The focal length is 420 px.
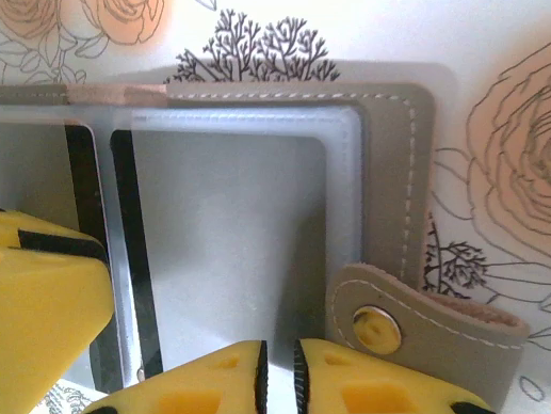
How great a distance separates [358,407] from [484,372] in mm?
22

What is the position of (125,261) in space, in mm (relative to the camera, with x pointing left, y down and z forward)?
(40, 15, 111)

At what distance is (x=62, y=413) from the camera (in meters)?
0.17

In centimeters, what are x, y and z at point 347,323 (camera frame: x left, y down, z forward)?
(-1.4, 2.3, 8.1)

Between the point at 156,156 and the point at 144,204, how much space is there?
0.01m

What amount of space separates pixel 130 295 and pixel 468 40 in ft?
0.33

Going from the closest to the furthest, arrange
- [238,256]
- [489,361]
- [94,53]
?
1. [489,361]
2. [238,256]
3. [94,53]

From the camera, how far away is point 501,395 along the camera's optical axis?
2.89 inches

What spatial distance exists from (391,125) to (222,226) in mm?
41

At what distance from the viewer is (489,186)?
0.247 feet

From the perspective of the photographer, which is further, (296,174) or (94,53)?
(94,53)

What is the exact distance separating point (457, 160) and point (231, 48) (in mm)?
54

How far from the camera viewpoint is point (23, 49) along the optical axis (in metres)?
0.12

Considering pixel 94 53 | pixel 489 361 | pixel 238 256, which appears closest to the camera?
pixel 489 361

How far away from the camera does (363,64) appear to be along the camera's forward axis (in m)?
0.08

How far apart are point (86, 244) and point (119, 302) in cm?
1.8

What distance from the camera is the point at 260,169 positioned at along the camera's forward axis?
0.08 meters

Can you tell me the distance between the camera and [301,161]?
0.263 feet

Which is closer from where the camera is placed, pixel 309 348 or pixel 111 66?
pixel 309 348

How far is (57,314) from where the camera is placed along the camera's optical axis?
0.09 metres

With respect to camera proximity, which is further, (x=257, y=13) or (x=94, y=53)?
(x=94, y=53)

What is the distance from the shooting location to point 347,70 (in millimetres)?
82

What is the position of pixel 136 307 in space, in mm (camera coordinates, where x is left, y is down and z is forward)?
(38, 27, 113)
